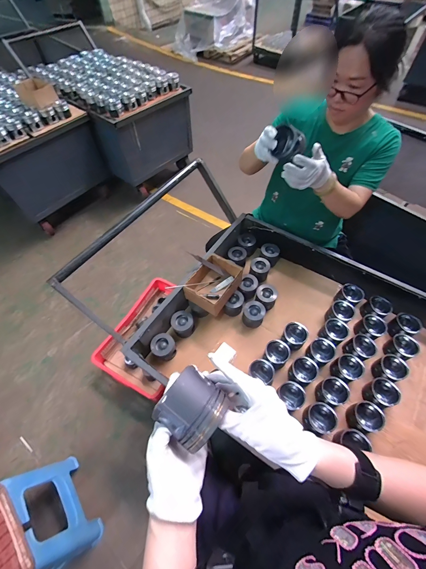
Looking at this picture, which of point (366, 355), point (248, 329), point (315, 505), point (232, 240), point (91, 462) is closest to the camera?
point (315, 505)

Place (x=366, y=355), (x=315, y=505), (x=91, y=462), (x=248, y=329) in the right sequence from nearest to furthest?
(x=315, y=505), (x=366, y=355), (x=248, y=329), (x=91, y=462)

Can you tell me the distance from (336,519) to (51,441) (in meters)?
1.405

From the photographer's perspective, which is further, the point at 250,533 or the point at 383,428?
the point at 383,428

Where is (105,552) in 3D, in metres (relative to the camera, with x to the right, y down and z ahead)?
(-0.473, 1.175, 1.109)

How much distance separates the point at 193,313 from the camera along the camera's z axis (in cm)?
101.7

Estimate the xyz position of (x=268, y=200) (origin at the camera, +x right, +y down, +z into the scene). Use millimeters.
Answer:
(256, -385, 1164)

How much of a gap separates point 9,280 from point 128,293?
31.83 inches

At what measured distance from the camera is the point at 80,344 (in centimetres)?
149.6

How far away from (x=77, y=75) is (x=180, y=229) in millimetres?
1245

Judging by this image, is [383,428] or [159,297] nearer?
[383,428]

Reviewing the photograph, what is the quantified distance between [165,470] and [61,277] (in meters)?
0.678

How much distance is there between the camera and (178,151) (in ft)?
6.805

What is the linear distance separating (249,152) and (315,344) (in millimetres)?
726

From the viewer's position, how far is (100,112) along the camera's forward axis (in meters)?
1.621

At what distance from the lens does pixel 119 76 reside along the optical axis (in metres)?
1.732

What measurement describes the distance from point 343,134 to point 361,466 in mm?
922

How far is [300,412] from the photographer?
828 millimetres

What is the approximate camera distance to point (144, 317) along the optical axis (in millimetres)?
1518

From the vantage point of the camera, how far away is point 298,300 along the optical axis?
3.554 ft

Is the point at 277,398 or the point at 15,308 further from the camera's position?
the point at 15,308

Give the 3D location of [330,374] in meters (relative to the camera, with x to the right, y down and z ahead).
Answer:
(0.392, 0.301, 0.845)

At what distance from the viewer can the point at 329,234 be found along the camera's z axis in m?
1.107
